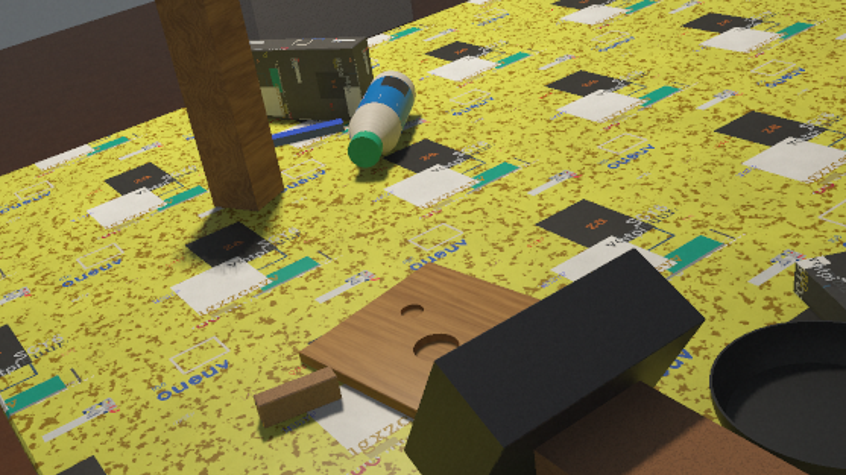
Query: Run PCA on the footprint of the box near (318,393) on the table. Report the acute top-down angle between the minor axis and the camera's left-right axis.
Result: 69 deg
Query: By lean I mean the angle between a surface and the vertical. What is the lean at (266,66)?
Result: 0 deg
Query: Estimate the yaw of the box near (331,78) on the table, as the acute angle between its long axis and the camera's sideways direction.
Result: 23 deg
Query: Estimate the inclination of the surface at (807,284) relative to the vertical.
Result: 1 deg
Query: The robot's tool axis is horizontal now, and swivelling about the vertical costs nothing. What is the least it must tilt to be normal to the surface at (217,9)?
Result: 0 deg
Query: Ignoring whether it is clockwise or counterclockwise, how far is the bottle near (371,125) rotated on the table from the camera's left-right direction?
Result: 81 deg
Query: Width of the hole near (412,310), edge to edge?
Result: 16 mm
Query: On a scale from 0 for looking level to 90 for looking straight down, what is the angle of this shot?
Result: 29 deg
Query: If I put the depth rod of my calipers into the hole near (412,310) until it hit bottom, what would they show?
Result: 4 mm
